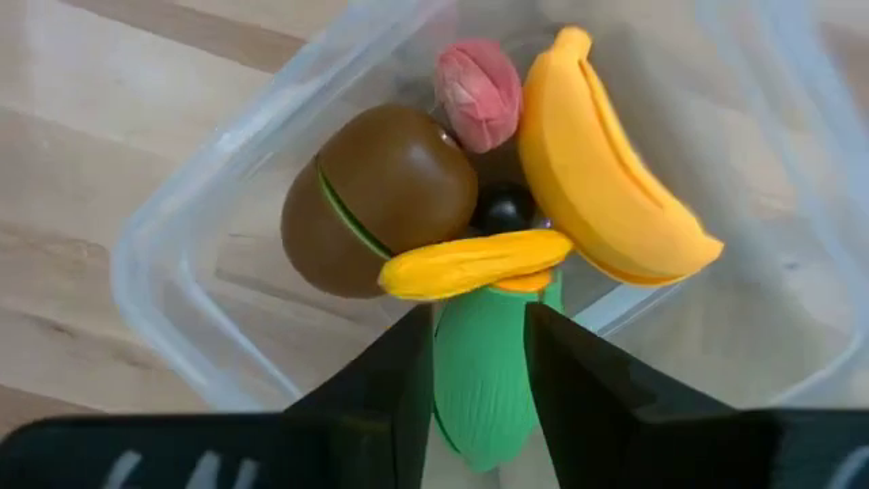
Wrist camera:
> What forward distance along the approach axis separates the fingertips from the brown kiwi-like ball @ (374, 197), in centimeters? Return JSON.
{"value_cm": 2.7}
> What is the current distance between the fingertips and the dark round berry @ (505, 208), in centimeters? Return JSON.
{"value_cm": 5.1}
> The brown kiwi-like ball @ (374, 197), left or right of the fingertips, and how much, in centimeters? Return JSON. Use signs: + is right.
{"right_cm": -3.0}
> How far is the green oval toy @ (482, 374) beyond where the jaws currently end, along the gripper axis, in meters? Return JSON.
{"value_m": 0.025}
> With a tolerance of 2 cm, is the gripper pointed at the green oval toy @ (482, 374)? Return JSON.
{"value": false}
